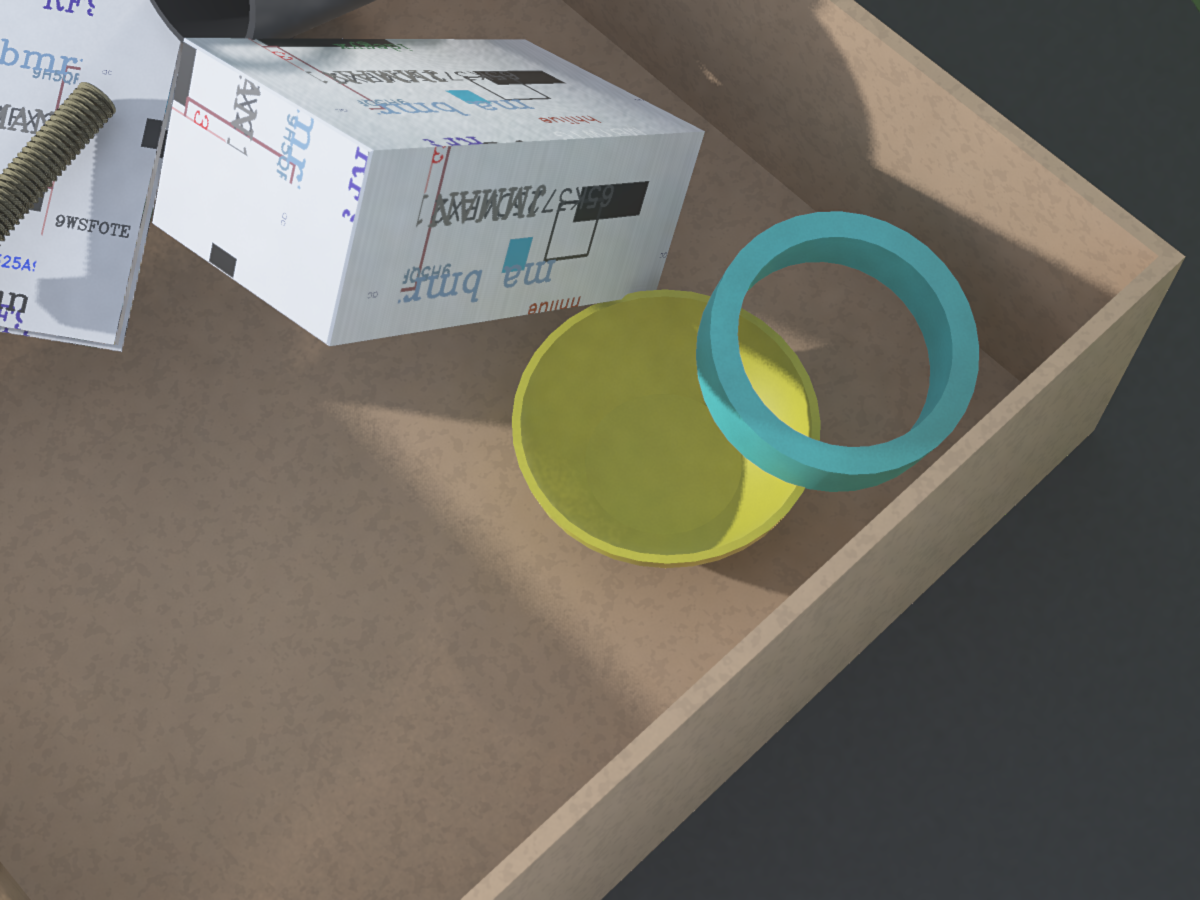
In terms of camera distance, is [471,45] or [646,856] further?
[471,45]

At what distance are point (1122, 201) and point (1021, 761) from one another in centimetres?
24.1

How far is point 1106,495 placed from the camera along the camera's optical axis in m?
0.670

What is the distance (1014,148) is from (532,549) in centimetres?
21.9

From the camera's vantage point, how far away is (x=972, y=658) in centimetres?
64.1

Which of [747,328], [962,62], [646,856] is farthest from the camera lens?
[962,62]

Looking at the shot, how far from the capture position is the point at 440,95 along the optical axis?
0.599 meters

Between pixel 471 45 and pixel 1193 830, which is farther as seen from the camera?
pixel 471 45

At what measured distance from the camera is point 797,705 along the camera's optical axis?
62.3 cm

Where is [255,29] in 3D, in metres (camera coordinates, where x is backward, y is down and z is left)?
(-0.594, -0.138, 0.113)

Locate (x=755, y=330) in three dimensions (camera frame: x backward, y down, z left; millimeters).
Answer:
(-659, -44, -57)

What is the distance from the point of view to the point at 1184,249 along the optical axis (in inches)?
28.28

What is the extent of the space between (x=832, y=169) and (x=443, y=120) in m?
0.182

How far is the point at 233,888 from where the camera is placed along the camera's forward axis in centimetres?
60.2

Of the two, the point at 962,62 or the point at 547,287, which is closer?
the point at 547,287

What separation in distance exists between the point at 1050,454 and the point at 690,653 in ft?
0.484

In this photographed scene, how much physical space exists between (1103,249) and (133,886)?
384 millimetres

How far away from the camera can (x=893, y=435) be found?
67.8 centimetres

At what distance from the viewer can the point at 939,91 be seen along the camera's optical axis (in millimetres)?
608

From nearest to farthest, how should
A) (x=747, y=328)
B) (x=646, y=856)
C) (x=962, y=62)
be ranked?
(x=646, y=856) < (x=747, y=328) < (x=962, y=62)

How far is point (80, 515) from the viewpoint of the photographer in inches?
26.13

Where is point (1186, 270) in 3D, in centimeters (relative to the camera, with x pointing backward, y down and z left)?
(-71.4, -7.1, -23.1)

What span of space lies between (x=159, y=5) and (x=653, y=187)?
0.184m
